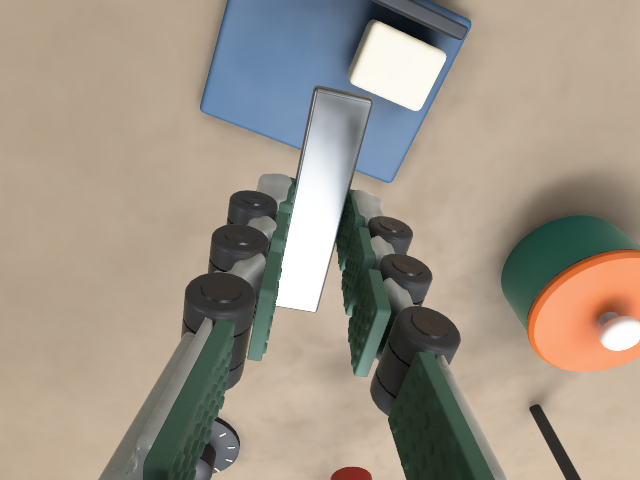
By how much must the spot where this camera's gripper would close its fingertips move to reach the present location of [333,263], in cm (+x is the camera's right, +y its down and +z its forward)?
(1.3, 2.3, 22.5)

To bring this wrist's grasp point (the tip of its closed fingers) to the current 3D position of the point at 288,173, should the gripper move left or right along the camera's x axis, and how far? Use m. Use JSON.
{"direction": "left", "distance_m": 0.023}

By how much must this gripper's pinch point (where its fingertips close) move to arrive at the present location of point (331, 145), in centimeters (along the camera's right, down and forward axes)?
(0.5, -3.0, -0.1)

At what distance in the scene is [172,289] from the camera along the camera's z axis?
15.19 inches

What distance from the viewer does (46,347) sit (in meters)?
0.417

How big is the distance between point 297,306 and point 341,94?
8.7 cm

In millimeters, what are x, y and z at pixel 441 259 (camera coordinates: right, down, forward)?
(104, 17, 374)

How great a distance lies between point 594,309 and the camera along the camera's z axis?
1.036 feet

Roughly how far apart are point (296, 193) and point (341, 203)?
0.055ft

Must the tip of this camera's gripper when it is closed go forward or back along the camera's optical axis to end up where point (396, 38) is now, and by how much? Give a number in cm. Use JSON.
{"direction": "forward", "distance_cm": 10.5}

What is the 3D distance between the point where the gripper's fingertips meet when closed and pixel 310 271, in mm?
28

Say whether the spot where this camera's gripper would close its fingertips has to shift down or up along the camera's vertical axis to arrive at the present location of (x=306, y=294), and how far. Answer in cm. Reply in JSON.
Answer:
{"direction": "down", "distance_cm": 2.5}

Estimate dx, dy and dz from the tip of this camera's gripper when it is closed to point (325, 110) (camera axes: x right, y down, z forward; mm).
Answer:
(3, -40, -7)

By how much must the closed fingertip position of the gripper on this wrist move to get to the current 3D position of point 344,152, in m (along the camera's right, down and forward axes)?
(0.010, -0.028, 0.000)

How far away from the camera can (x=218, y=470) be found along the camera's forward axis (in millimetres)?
498

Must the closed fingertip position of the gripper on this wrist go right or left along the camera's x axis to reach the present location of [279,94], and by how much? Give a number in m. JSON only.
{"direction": "left", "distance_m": 0.026}

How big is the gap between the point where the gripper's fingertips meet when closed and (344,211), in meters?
0.017

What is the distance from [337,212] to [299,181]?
0.061 feet

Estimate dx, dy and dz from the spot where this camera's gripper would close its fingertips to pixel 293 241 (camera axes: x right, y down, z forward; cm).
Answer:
(-0.9, 0.3, 1.7)

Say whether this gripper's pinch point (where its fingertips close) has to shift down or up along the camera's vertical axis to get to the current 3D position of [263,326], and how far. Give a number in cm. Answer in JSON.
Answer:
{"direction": "down", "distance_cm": 2.3}
